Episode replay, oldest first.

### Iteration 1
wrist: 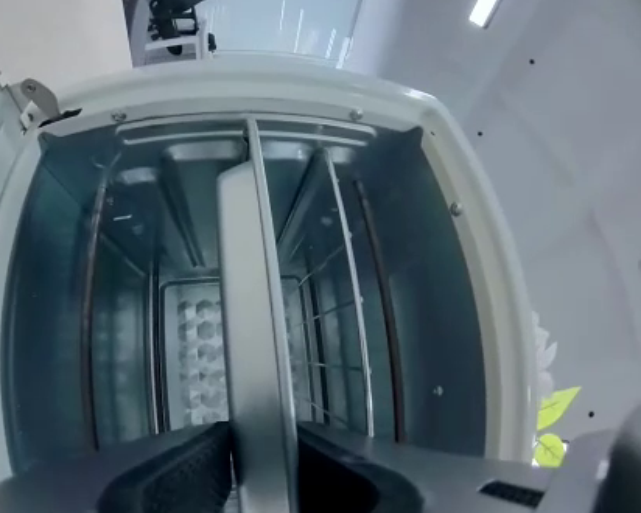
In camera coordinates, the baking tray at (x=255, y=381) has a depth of 3 inches.
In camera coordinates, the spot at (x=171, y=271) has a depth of 9 inches.
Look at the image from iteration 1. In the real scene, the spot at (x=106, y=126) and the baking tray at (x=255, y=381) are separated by 6 inches, point to point.
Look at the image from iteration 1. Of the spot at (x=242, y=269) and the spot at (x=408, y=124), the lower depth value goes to the spot at (x=242, y=269).

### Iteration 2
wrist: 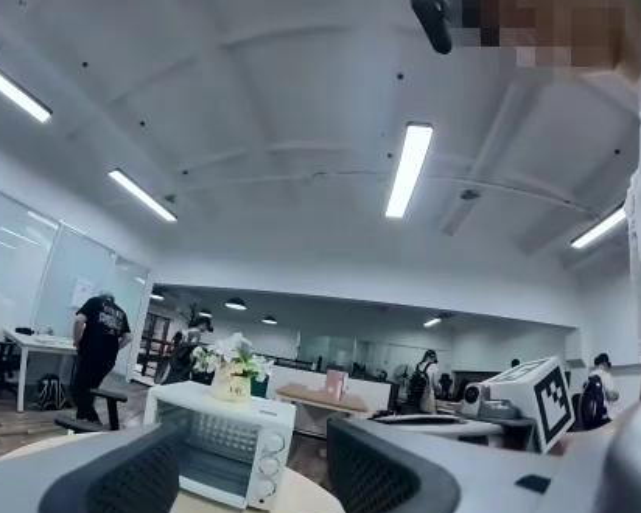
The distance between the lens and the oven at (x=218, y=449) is 24 inches.
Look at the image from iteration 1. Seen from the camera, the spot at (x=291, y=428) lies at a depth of 3 inches.
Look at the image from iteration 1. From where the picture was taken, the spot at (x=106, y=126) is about 3 inches away.
